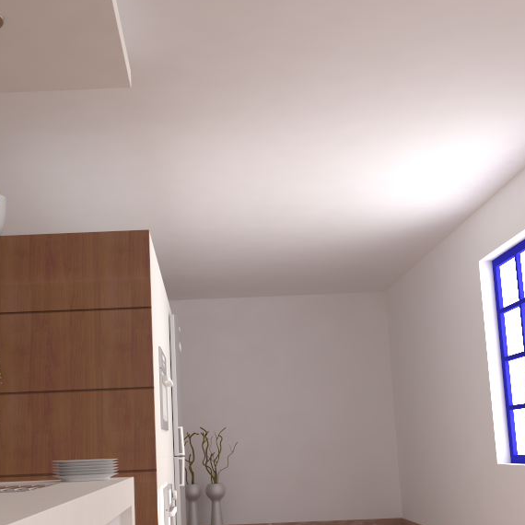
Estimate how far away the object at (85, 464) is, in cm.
292.8
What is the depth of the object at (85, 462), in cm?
293.0
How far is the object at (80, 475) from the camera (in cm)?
292.4
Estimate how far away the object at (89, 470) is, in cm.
292.5
